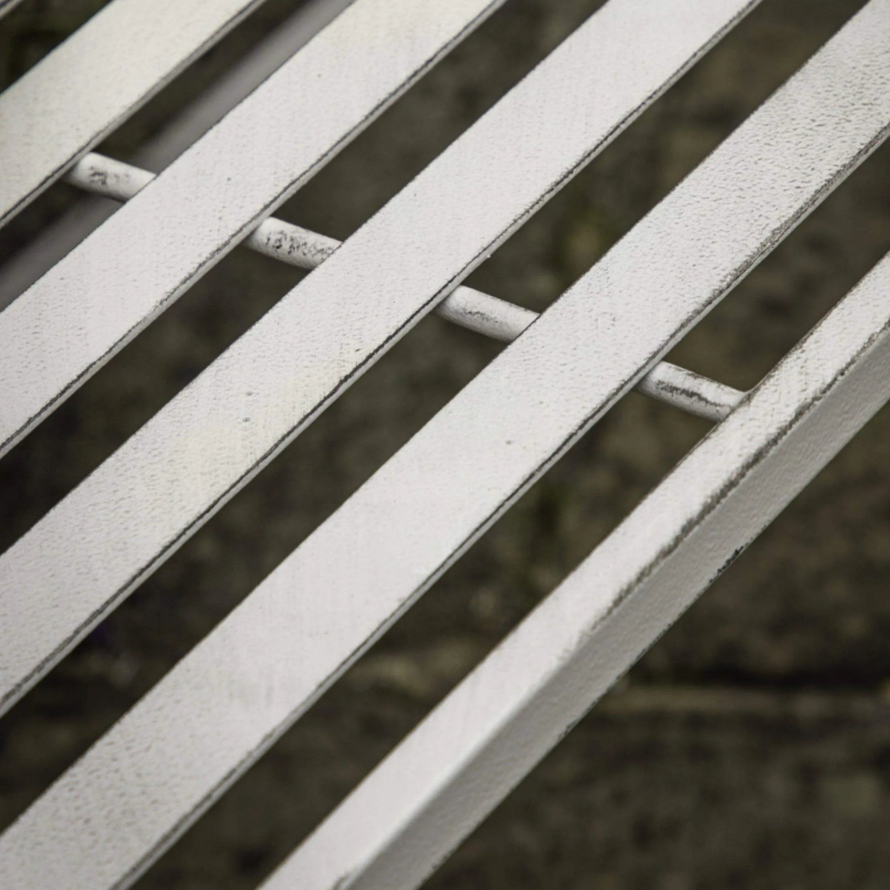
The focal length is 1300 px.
Query: How far into the scene is the metal support rod at (454, 306), counting from the camera? Tell me briefly.
Result: The z-distance from the camera to the metal support rod at (454, 306) is 35.3cm.
Query: What depth would a depth sensor at the camera report for the spot at (583, 321)? Tell me briefly.
Result: The spot at (583, 321) appears at a camera distance of 34.0cm.
Query: The spot at (782, 150) — depth? Tell me briefly.
Result: From the lens, the spot at (782, 150) is about 34.7cm away.
Query: What is the depth value of the spot at (133, 763)? Tell me briefly.
Result: From the viewpoint of this photo, the spot at (133, 763) is 32.4cm away.
